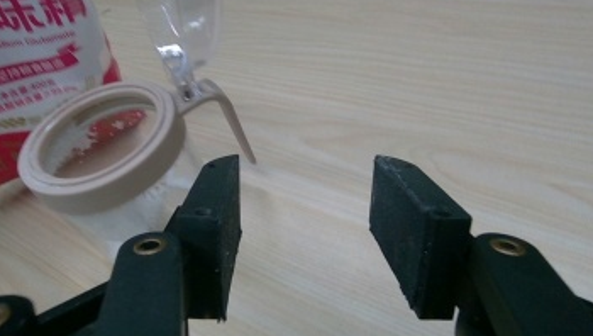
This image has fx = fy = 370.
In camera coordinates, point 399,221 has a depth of 8.8 centimeters.
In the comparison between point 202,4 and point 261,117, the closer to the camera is point 202,4.
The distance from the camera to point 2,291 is 22.9 centimeters.
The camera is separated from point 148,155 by 16.0 centimeters.
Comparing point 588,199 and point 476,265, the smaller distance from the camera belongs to point 476,265.
